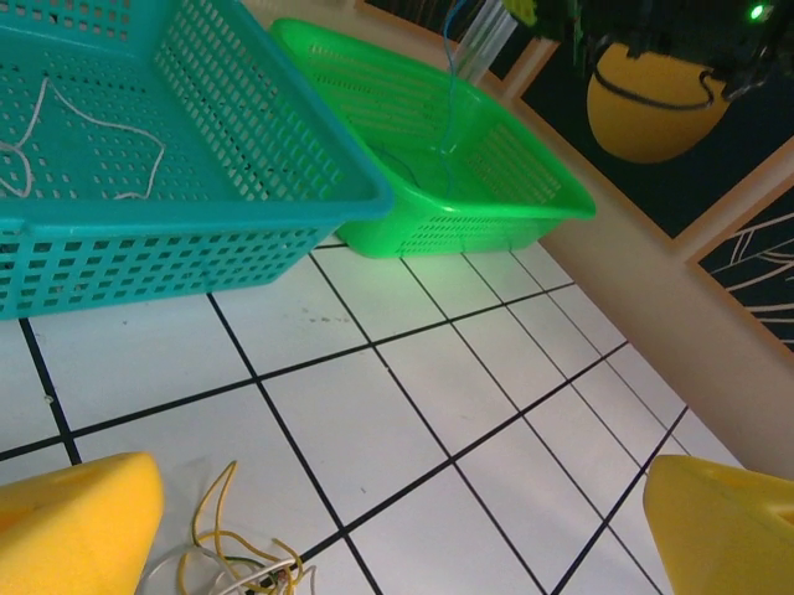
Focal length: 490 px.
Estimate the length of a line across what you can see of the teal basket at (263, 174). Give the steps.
Real span ≈ 21.7 cm
Edges: (29, 159), (367, 159)
Span in pixels = 367 − 29 = 338 px
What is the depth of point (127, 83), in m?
0.416
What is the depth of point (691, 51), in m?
0.304
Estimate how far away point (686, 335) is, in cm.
64.0
